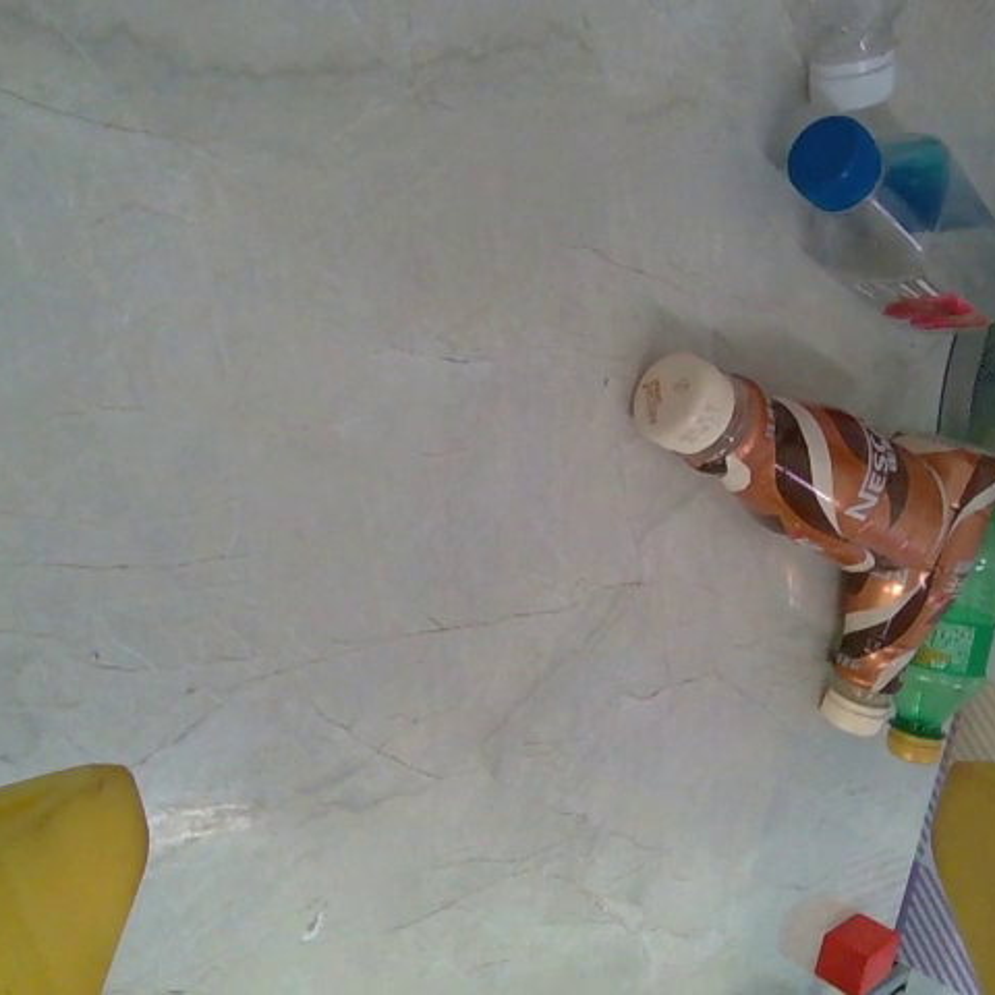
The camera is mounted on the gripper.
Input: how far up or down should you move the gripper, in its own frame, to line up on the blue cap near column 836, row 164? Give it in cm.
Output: 5.3cm up
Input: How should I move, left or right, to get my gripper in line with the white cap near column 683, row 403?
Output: right
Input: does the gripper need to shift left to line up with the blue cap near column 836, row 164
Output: no
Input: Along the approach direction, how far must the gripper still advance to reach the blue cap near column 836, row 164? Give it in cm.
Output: about 25.1cm
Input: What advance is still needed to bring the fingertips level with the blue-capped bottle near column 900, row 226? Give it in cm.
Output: about 26.3cm
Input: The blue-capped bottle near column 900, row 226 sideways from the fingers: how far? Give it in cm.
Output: 14.5cm right
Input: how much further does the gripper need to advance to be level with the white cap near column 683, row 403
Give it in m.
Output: about 0.189m
